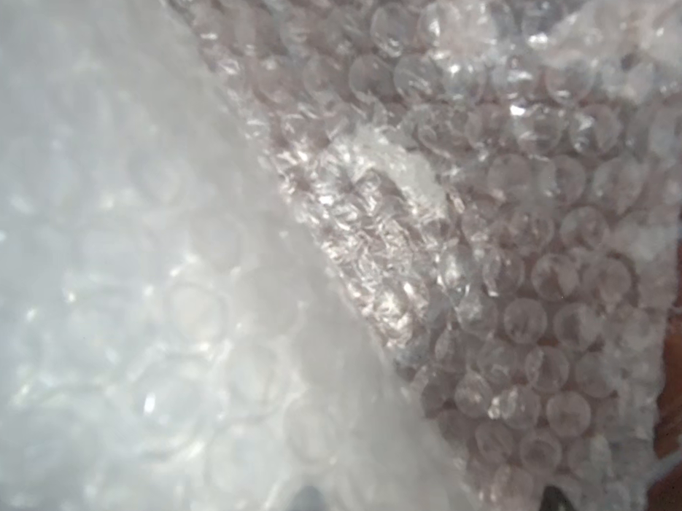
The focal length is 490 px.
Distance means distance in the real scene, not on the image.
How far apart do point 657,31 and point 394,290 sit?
2.93 inches

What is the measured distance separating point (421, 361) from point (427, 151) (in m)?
0.05

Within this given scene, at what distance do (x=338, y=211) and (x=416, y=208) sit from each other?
1.9 cm

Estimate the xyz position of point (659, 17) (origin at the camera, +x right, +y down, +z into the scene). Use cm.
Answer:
(6.0, -4.2, 8.1)

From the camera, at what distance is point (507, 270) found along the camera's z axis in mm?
104

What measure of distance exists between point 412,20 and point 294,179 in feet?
0.14

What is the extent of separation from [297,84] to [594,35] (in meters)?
0.06

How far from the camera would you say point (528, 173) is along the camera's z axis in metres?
0.10

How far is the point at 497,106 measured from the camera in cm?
9.7

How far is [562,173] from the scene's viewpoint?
9.5cm

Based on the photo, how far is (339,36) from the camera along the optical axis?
107mm

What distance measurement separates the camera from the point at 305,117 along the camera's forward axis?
0.12 m

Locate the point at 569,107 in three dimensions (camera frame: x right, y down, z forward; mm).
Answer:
(46, -28, 91)

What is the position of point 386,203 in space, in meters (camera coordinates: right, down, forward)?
(0.011, -0.011, 0.112)

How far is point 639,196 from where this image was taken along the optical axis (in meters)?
0.09

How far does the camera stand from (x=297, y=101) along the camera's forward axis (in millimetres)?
115

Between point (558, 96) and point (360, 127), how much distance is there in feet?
0.14

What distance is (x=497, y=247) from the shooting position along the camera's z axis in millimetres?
104
